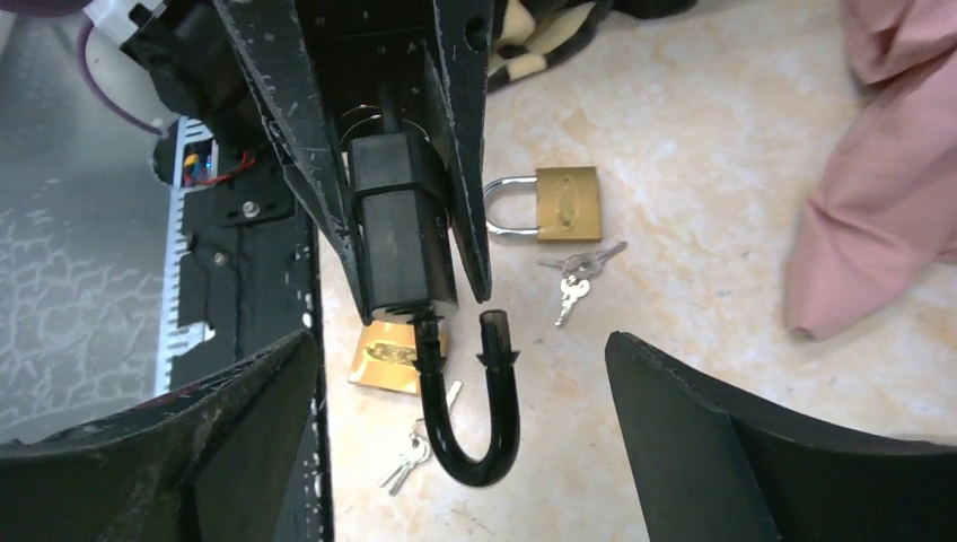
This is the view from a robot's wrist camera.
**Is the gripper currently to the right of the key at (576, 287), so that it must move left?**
no

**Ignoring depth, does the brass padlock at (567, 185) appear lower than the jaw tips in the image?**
no

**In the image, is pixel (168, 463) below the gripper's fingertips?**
yes

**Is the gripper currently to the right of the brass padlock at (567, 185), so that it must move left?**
no

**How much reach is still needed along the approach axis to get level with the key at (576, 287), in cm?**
15.6 cm

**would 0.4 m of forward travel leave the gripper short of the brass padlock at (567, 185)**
no

